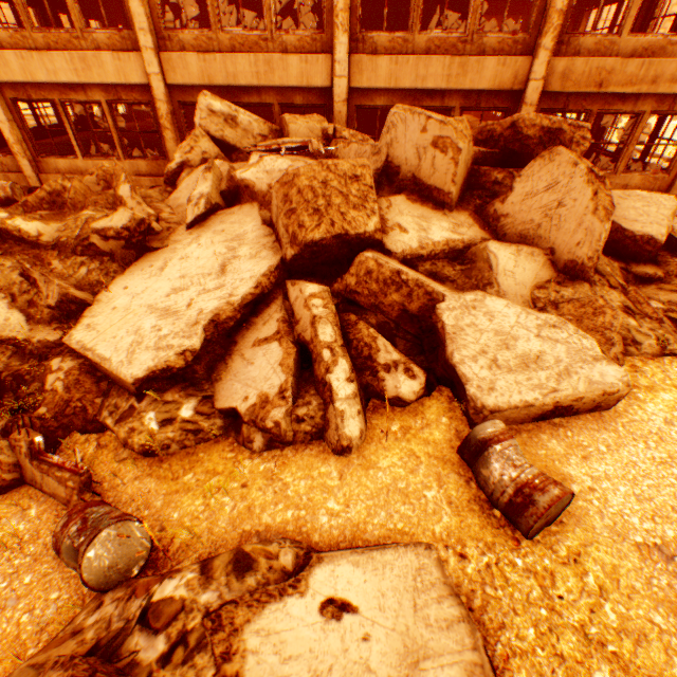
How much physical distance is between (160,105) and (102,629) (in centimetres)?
1168

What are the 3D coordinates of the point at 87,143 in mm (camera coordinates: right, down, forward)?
(-11782, -9153, 15875)

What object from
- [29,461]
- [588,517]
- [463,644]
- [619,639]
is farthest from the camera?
[29,461]

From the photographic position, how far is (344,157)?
6773 millimetres

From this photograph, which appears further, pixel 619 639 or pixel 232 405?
pixel 232 405

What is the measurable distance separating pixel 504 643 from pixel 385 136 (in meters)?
6.69

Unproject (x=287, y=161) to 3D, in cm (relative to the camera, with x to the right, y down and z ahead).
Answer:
(-100, -346, 662)

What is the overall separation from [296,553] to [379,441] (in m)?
1.35

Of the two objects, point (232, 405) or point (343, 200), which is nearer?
point (232, 405)

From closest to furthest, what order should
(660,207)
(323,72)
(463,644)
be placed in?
1. (463,644)
2. (660,207)
3. (323,72)

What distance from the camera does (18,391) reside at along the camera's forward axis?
488 cm

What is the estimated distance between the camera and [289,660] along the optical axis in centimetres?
209

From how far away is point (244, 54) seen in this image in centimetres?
877

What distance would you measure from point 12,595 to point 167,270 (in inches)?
170

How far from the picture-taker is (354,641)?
2189 millimetres

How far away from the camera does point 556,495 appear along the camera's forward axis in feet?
8.54

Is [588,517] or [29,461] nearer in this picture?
[588,517]

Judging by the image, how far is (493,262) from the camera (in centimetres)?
541

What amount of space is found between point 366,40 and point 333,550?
10.9 metres

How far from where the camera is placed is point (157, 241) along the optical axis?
626 centimetres

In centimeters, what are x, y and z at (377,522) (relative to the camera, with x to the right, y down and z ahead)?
(34, 163, 300)

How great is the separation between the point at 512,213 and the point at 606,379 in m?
3.51

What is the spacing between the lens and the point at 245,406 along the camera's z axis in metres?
4.00
